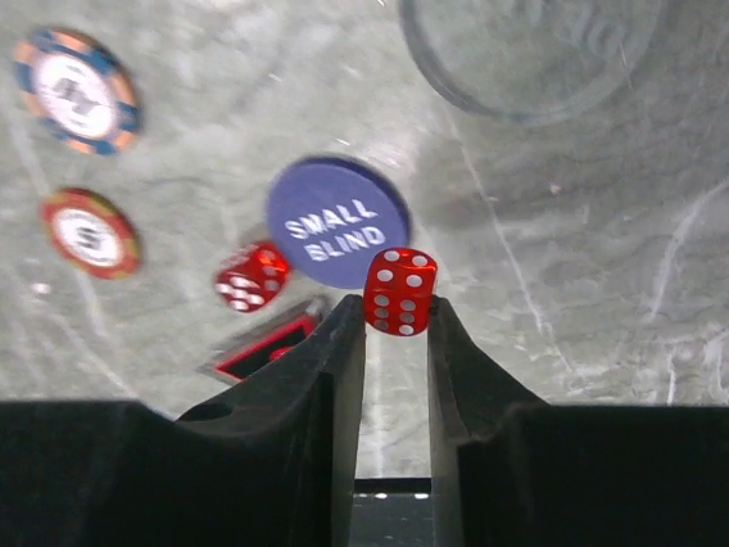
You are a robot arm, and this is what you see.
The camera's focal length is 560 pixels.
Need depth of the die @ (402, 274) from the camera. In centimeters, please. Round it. 15
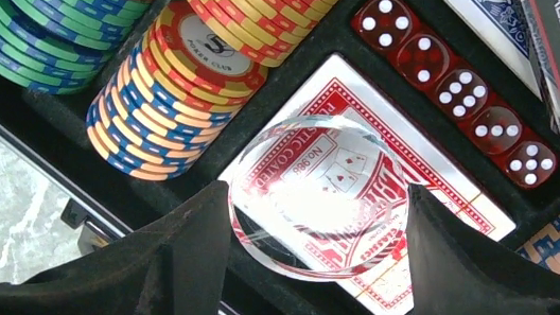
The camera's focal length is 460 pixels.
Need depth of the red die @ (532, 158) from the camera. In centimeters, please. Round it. 16
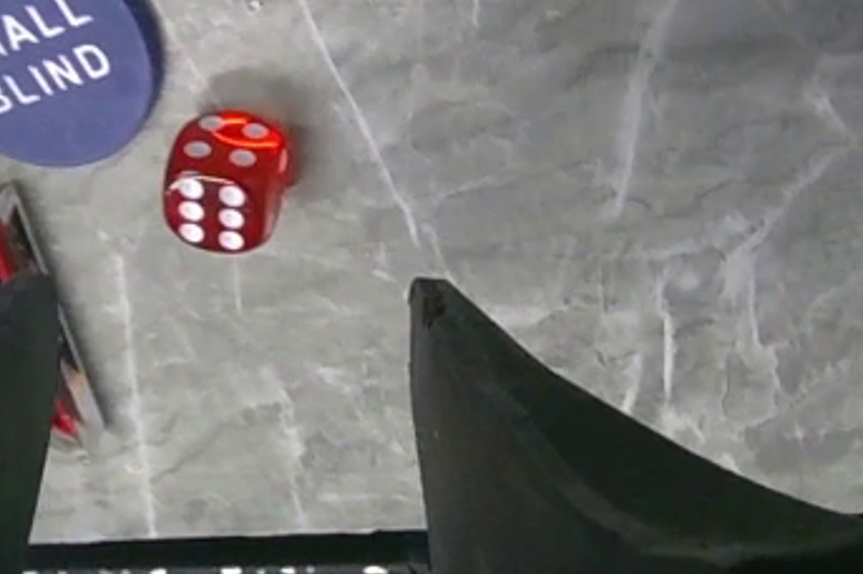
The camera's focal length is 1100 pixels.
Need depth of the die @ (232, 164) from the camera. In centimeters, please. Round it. 18
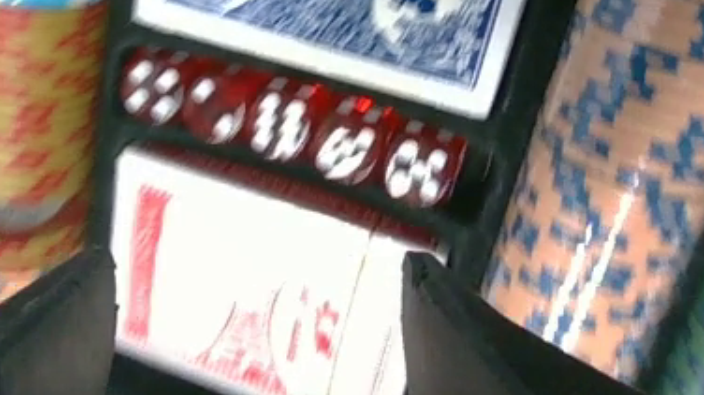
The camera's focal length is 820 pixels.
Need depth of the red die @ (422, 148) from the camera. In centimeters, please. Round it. 19
